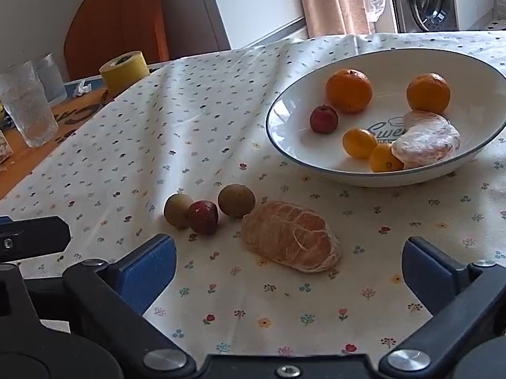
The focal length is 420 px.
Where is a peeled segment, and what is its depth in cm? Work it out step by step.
Location: (286, 234)
Opposite edges: (282, 264), (302, 207)
Size in pixels = √((302 - 282)² + (264 - 207)²) = 60 px
Real size ≈ 3.9 cm
Depth = focal length × real size / size in pixels = 420 × 3.9 / 60 = 27.3 cm
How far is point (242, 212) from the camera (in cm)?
30.8
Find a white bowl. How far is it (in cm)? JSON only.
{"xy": [481, 106], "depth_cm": 32.3}
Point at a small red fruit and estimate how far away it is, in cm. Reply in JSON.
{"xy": [323, 118], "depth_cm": 36.8}
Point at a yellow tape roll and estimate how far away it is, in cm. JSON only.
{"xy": [129, 68], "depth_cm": 64.7}
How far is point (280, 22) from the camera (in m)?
1.297
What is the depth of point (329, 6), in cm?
134.8
